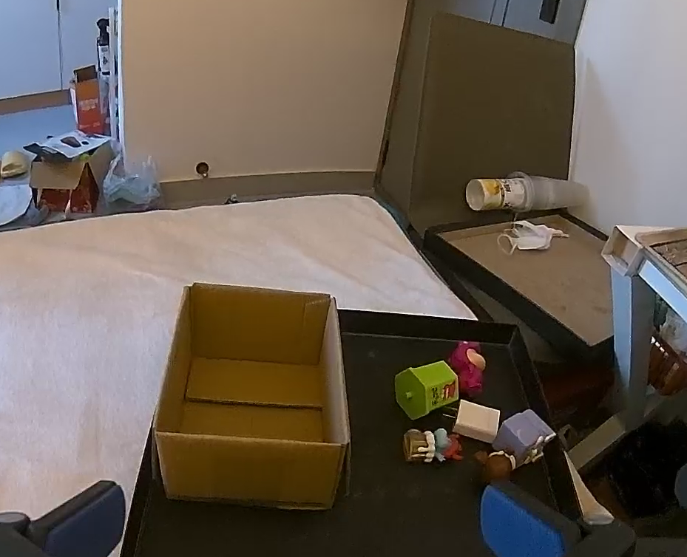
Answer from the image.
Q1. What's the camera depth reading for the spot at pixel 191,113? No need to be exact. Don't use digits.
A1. Fifty-nine inches

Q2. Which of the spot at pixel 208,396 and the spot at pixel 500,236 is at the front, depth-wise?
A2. The spot at pixel 208,396

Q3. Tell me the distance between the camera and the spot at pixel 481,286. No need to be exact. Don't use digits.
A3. Thirty inches

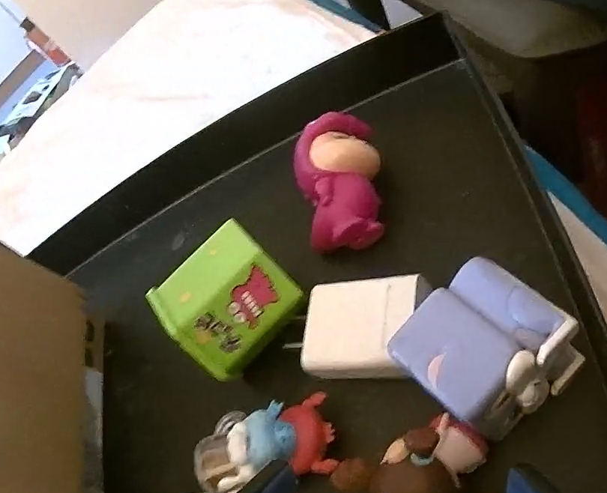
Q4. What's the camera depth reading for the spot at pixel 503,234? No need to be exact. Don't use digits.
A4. Eight inches

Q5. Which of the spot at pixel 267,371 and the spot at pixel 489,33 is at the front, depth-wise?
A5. The spot at pixel 267,371

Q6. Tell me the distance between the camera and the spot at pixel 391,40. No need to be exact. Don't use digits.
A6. Ten inches

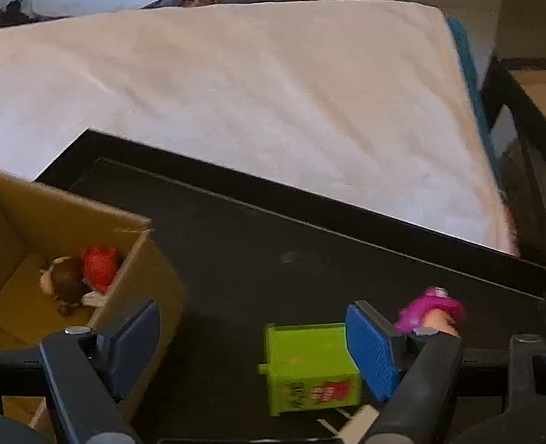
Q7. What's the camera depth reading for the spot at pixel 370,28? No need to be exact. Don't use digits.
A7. Eighteen inches

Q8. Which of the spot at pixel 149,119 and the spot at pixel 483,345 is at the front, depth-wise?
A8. The spot at pixel 483,345

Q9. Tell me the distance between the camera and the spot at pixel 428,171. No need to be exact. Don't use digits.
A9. Thirteen inches

